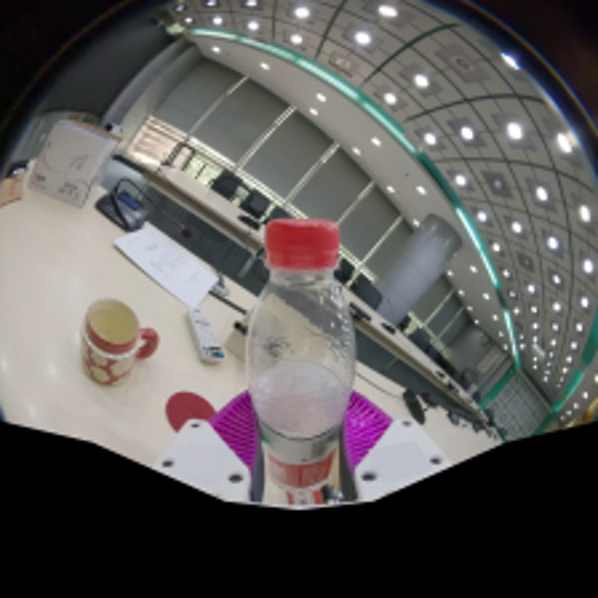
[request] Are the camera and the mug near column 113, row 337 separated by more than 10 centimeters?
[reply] yes
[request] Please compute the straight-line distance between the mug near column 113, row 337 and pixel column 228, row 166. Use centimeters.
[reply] 498.0
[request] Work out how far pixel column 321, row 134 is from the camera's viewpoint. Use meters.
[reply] 4.216
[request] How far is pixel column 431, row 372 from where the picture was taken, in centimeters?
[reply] 254.1
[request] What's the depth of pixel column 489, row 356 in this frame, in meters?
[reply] 5.756
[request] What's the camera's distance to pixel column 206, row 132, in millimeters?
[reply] 3611
